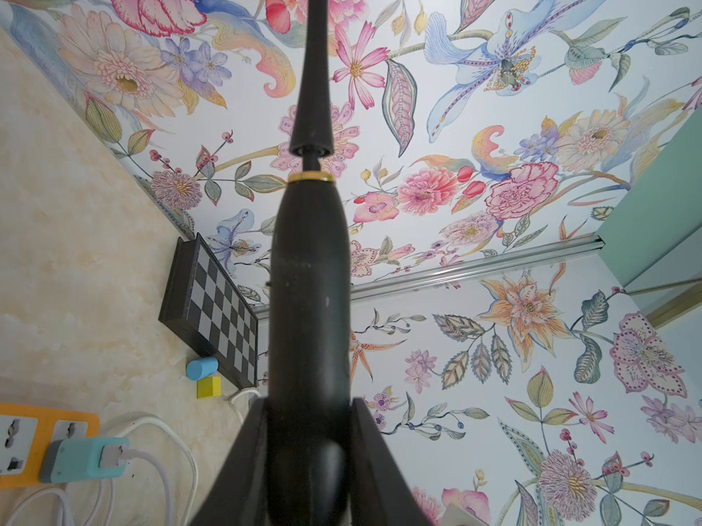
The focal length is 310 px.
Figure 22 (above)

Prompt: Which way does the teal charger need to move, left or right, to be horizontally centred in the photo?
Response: right

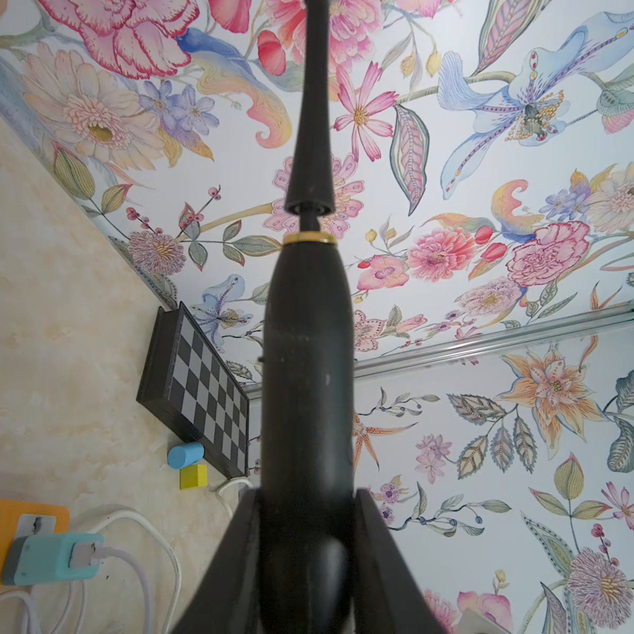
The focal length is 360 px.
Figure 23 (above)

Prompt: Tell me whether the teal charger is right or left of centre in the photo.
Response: left

